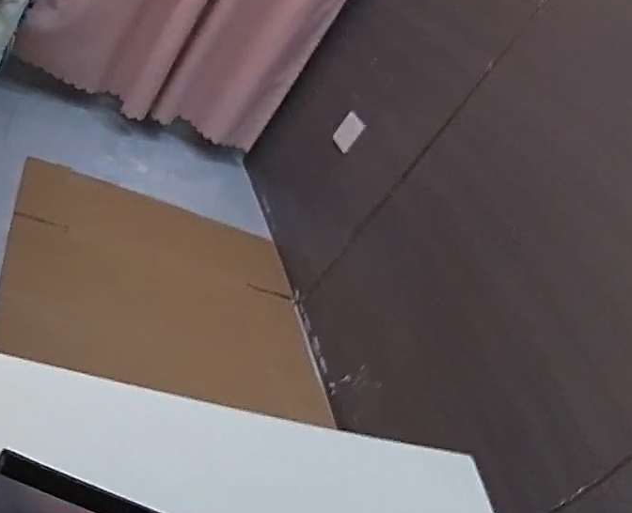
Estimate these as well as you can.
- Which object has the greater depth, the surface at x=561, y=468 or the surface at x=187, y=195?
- The surface at x=187, y=195.
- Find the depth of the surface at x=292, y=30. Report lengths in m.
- 1.56 m.
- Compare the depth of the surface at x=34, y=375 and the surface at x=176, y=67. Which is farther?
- The surface at x=176, y=67.
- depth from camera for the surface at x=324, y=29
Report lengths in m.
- 1.62 m.
